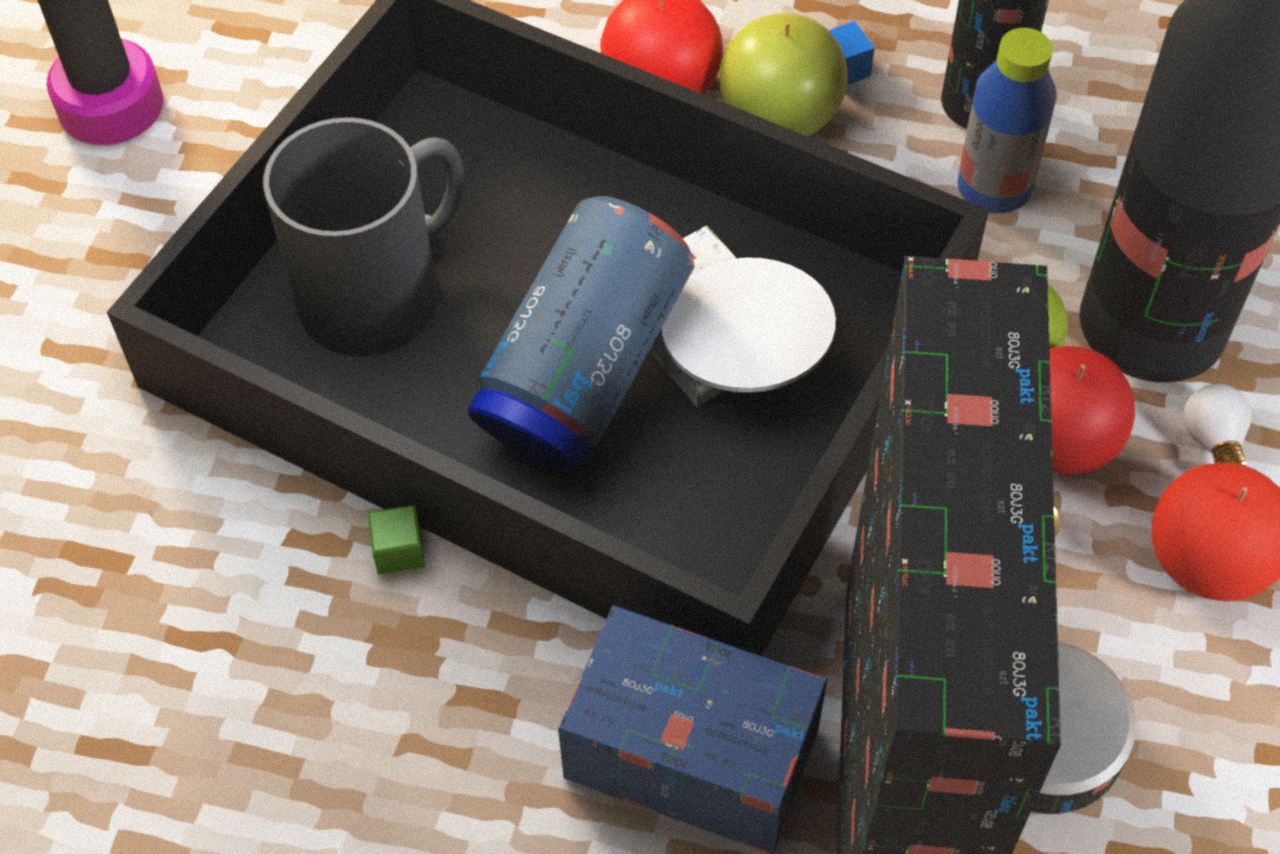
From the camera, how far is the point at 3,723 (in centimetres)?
100.0

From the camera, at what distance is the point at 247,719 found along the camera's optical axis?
1.000 meters

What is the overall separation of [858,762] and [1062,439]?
0.883 feet

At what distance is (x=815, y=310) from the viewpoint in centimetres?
108.8

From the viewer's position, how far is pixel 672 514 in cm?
106.1

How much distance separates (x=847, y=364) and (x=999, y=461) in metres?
0.387

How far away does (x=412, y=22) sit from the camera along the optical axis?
1.207m

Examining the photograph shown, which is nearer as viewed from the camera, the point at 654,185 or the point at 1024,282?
the point at 1024,282

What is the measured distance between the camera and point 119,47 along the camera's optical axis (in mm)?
1179

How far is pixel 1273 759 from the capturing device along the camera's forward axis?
3.224ft

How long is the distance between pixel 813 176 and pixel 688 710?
0.355 metres

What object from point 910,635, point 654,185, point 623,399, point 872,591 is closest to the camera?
point 910,635

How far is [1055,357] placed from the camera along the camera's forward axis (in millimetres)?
1044

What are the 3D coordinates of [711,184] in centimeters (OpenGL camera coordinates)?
(4.4, 15.1, -118.0)

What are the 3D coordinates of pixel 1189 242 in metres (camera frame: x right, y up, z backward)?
(0.290, 0.097, -1.002)

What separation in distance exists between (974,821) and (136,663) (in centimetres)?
49.0

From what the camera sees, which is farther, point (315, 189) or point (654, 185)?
point (654, 185)
